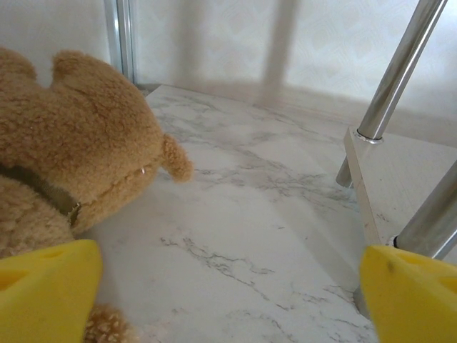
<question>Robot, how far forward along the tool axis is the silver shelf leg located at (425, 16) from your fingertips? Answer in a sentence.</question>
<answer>In the gripper's forward direction, the gap from the tips to the silver shelf leg located at (425, 16) measures 19.2 centimetres.</answer>
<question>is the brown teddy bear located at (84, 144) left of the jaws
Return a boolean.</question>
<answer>true</answer>
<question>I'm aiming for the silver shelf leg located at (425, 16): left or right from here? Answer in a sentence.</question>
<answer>To line up with the silver shelf leg located at (425, 16), the gripper must shift right.</answer>
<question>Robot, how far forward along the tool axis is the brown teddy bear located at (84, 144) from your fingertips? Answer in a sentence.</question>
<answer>The approach-axis offset between the TCP and the brown teddy bear located at (84, 144) is 9.7 centimetres.</answer>
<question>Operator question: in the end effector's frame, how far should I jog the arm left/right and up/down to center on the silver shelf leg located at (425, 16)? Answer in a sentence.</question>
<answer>To line the gripper up with the silver shelf leg located at (425, 16) in its own frame, it should move 15.6 centimetres to the right and 7.1 centimetres up.</answer>
